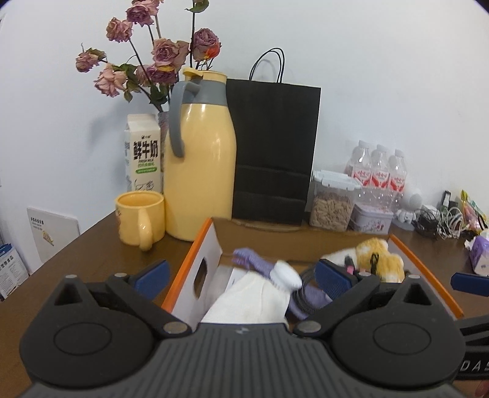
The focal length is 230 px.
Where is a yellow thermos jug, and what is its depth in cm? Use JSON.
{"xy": [199, 162], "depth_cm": 37.6}
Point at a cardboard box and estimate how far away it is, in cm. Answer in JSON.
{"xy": [301, 246], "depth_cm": 36.6}
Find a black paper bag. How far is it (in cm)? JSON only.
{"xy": [274, 118], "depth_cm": 48.1}
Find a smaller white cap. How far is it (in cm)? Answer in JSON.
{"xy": [284, 277], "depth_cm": 24.4}
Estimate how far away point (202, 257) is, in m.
0.283
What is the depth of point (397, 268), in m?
0.230
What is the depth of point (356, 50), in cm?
48.2
